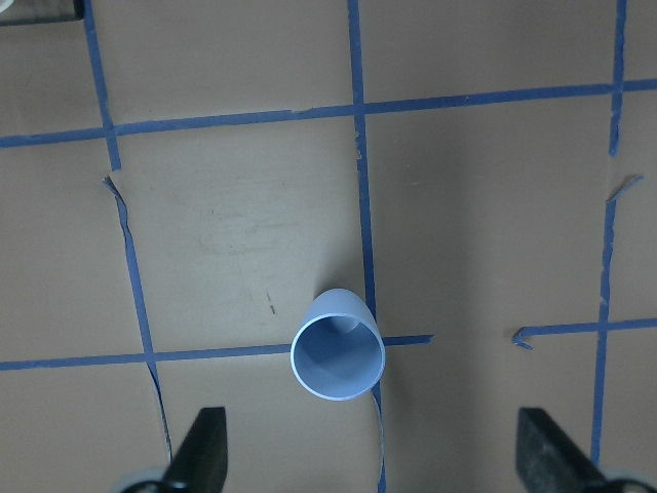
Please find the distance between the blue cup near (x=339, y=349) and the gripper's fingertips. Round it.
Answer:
32 cm
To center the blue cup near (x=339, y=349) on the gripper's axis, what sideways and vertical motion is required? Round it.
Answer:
1 cm left and 8 cm down
